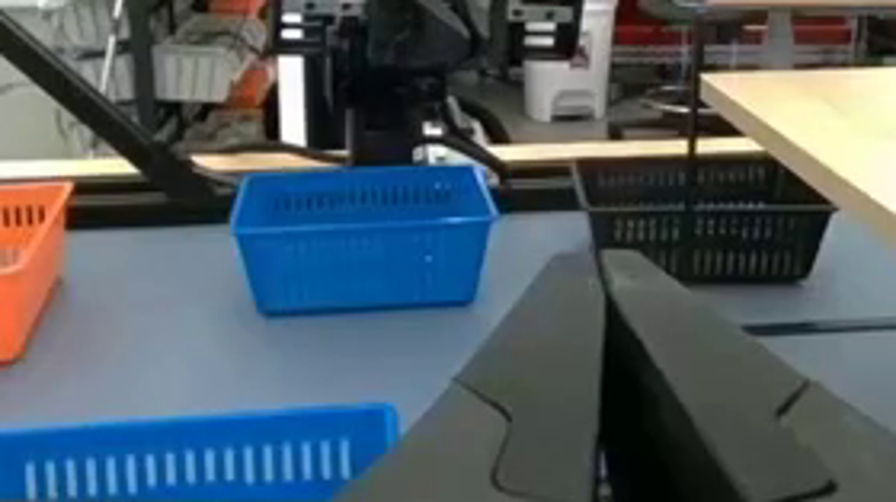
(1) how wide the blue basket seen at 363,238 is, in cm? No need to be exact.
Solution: 13 centimetres, roughly.
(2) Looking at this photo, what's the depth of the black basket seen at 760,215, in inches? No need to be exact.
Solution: That's 24 inches.
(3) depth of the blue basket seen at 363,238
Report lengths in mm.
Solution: Its depth is about 570 millimetres.
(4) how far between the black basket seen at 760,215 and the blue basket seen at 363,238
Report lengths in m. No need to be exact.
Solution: It's about 0.23 metres.
